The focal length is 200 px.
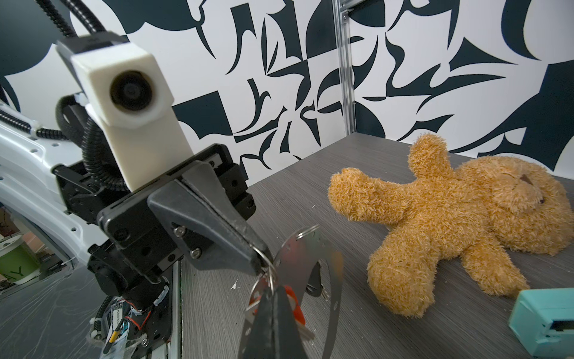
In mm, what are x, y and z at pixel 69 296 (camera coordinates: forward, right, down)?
(475, -484, 254)

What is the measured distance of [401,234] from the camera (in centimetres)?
27.5

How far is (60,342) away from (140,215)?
479 mm

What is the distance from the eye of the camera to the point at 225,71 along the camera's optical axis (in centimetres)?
61.2

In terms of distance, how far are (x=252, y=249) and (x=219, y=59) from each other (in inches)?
25.04

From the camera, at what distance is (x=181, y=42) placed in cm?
54.8

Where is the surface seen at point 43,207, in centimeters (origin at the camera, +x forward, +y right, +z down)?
(29.6, -34.0, 3.5)

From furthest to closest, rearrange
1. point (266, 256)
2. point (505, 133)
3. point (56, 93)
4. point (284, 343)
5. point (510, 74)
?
point (56, 93)
point (505, 133)
point (510, 74)
point (266, 256)
point (284, 343)

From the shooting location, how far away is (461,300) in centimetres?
26.1

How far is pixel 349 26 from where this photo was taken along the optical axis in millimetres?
688

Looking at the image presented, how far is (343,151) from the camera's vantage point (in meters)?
0.699

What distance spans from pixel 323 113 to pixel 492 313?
68.5 centimetres

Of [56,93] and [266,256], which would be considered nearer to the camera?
[266,256]

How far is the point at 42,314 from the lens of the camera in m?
0.448

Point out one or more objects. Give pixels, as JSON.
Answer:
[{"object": "black fob", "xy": [313, 283]}, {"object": "red tag", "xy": [293, 306]}, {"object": "thin silver keyring", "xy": [268, 271]}]

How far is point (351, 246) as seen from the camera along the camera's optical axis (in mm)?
374

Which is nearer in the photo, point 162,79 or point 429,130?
point 162,79

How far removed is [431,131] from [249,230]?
0.687 m
